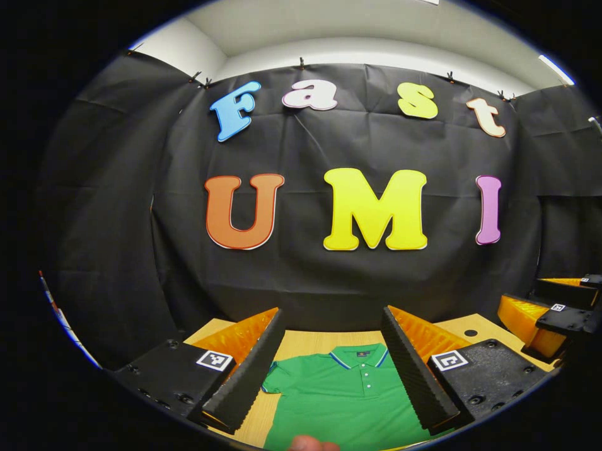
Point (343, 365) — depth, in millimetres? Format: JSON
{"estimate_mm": 393}
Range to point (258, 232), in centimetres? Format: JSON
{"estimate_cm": 66.4}
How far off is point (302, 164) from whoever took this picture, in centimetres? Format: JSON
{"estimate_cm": 66.1}
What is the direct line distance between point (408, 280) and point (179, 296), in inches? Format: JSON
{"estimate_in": 34.5}
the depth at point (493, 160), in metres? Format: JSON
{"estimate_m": 0.485}
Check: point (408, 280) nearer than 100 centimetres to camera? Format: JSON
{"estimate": true}
